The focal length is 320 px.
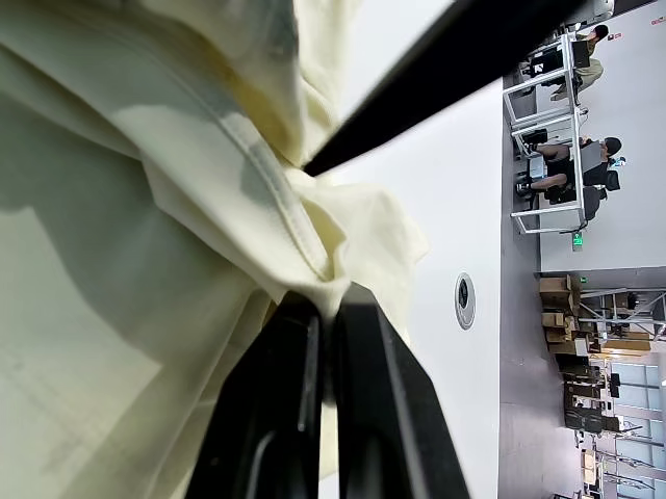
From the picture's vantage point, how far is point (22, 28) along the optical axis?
0.071m

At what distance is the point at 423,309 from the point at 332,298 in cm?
22.1

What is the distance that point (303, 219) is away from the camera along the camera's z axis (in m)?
0.085

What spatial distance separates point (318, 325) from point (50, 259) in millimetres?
73

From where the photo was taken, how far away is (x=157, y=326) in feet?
0.291

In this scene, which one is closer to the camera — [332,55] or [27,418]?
[27,418]

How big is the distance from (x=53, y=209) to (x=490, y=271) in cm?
44.4

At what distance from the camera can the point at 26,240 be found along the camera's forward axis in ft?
0.264

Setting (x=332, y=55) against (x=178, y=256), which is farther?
(x=332, y=55)

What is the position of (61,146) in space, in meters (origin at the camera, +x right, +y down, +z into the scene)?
(-0.070, -0.031, 0.081)

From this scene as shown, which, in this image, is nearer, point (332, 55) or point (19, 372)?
point (19, 372)

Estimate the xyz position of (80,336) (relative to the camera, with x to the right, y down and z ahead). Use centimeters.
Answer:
(-6.7, 1.9, 8.4)

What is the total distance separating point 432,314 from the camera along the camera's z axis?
0.292 metres

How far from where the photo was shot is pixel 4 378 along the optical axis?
0.078 metres

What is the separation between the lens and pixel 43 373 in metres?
0.081

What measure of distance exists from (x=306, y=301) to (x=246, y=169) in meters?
0.036

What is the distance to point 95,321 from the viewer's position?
85mm

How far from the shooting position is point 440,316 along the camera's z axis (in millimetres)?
305

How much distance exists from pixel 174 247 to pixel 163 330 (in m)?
0.023

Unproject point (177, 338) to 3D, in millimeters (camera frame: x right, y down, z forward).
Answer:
(-44, 20, 90)

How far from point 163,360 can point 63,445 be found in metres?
0.031
